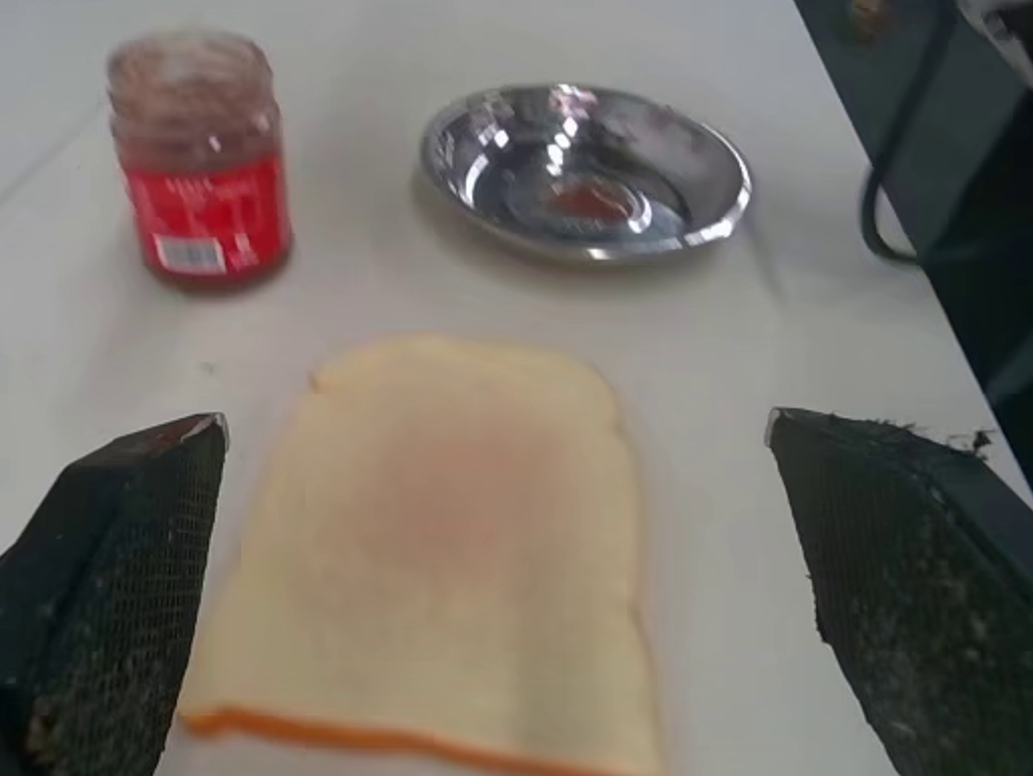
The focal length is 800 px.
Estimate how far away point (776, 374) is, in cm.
27.5
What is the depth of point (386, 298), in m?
0.299
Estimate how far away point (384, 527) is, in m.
0.211
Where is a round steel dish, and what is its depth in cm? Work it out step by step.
Location: (587, 175)
Edges: (427, 173), (748, 173)
Size in pixels = 748 - 427 = 321 px
Physical size: about 13.4 cm
Distance = focal length * physical size / size in pixels = 800 * 13.4 / 321 = 33.4 cm
